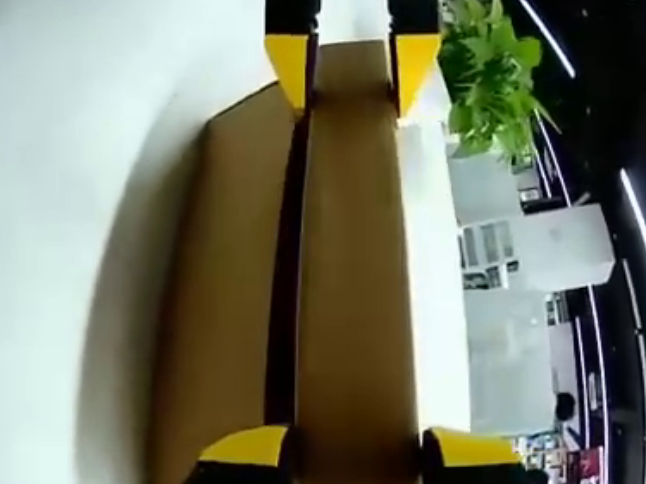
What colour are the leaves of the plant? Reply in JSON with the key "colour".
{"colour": "green"}
Checking: how far is the green plant @ [493, 71] from my camera right now in cm?
56.4cm
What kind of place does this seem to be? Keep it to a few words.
An indoor, office-like room
which is deeper pixel [180, 174] or pixel [181, 364]
pixel [180, 174]
From the camera's point of view, is pixel [329, 459] or pixel [100, 438] farther away?
pixel [100, 438]
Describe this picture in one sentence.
A sideways view from a gripper camera shows yellow-and-black fingers around a brown, box-like object against a white surface, with a leafy plant and an office-like room with strip lights behind.
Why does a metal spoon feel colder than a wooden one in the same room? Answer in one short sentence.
Metal conducts heat away from your hand faster than wood does.
Which is closest to the camera between pixel [565, 242] and pixel [38, 257]?
pixel [38, 257]
